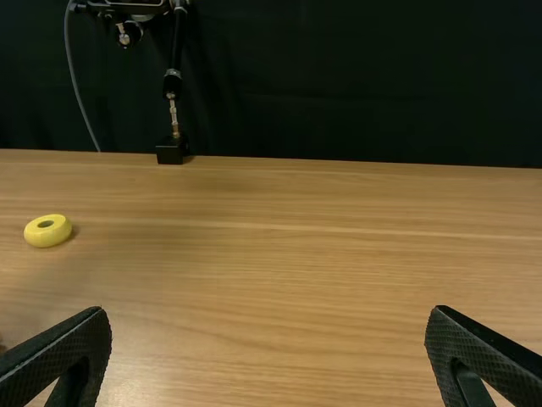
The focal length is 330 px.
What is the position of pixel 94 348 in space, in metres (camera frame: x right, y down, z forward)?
(-0.046, 0.038, 0.087)

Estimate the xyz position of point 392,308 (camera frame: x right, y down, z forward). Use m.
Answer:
(0.118, 0.096, 0.305)

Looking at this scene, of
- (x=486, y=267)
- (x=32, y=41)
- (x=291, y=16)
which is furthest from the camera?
(x=32, y=41)

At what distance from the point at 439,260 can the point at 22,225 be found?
1.687ft

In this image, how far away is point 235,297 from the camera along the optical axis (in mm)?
316

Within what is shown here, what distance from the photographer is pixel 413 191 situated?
1.673ft

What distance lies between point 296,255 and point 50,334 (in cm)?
31.2

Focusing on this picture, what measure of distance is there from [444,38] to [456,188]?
0.897 feet

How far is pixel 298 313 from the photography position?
300 mm

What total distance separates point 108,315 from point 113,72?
1.783 ft

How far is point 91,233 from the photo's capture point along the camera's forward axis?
0.408m

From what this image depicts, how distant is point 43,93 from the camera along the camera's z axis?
69.4 cm

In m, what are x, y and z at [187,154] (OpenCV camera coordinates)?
(-0.151, -0.097, 0.635)

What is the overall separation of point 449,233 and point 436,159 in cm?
31.8

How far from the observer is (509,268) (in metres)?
0.354

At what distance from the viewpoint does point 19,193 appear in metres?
0.499

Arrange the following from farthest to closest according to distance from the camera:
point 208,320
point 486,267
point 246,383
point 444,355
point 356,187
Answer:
point 356,187
point 486,267
point 208,320
point 246,383
point 444,355

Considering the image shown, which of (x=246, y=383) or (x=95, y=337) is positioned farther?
(x=246, y=383)

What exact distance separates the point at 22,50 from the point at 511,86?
950 mm

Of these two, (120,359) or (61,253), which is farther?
(61,253)

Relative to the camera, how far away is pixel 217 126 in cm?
69.9

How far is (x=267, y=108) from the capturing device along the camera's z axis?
0.668m

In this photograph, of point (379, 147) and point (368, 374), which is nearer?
point (368, 374)
